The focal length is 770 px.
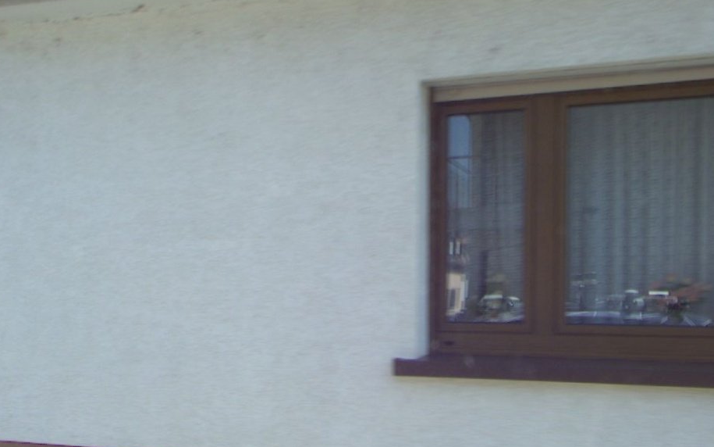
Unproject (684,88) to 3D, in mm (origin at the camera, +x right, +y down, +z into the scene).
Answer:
(1514, -587, 3614)

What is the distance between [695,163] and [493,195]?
3.28ft

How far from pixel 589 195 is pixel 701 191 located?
0.54 m

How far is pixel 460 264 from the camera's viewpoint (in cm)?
419

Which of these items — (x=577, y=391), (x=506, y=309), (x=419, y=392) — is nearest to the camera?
(x=577, y=391)

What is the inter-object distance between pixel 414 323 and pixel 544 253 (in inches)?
27.8

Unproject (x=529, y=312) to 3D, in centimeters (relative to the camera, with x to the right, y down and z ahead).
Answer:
(85, 42, 371)

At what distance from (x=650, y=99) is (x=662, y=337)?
41.5 inches

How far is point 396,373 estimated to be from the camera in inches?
145

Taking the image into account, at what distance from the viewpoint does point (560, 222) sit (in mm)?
3732

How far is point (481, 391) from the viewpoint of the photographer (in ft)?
11.6

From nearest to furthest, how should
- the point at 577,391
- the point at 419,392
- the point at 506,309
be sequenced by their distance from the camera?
the point at 577,391 → the point at 419,392 → the point at 506,309

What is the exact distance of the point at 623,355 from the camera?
3.55 metres

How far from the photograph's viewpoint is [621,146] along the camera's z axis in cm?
395

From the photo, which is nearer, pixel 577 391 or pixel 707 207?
pixel 577 391

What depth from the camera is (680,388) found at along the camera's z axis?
3185mm

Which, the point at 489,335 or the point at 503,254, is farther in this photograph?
the point at 503,254

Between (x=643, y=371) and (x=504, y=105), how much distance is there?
4.60ft

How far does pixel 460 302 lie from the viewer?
417cm

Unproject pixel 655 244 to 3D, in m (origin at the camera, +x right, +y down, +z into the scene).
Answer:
(1.51, 0.11, 3.87)

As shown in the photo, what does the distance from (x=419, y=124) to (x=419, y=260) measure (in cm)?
63

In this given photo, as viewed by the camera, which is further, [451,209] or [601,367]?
[451,209]

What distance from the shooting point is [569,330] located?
11.9 feet
